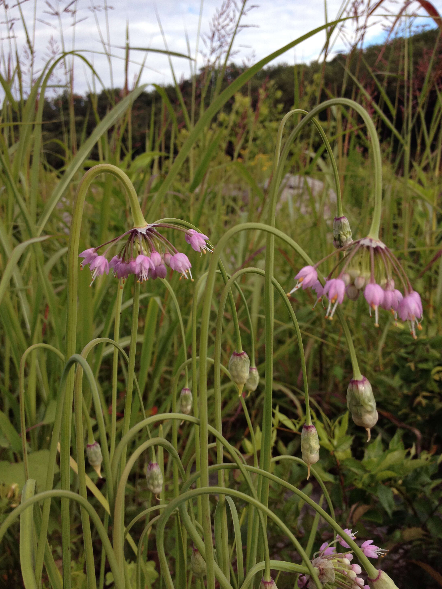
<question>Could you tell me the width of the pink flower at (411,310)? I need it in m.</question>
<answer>approx. 0.008 meters</answer>
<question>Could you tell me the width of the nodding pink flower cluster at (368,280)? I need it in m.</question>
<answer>approx. 0.039 meters</answer>
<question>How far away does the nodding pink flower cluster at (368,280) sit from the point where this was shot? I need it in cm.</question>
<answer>approx. 20.6 centimeters</answer>
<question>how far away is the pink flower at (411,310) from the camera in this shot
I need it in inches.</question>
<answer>approx. 8.2 inches</answer>
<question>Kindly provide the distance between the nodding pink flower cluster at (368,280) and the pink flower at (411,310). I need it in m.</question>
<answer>approx. 0.017 meters</answer>
